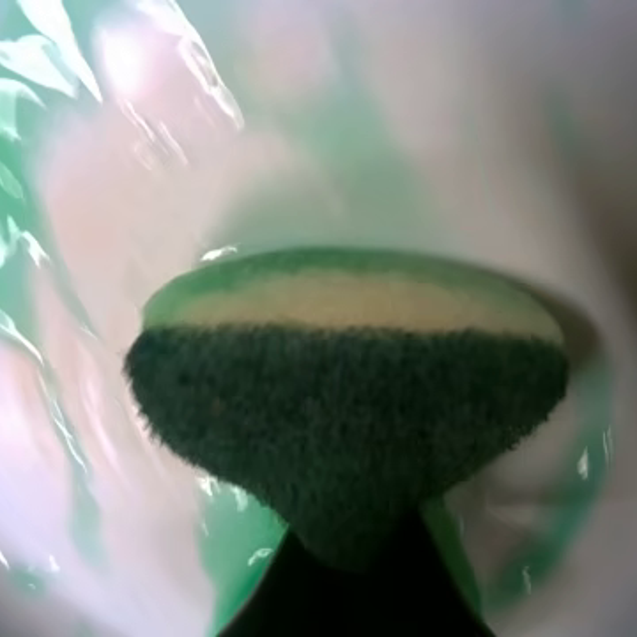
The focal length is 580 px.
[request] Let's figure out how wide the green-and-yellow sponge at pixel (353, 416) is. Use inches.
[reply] I'd say 1.9 inches.
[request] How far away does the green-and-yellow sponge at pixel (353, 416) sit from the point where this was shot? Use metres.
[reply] 0.075 metres.
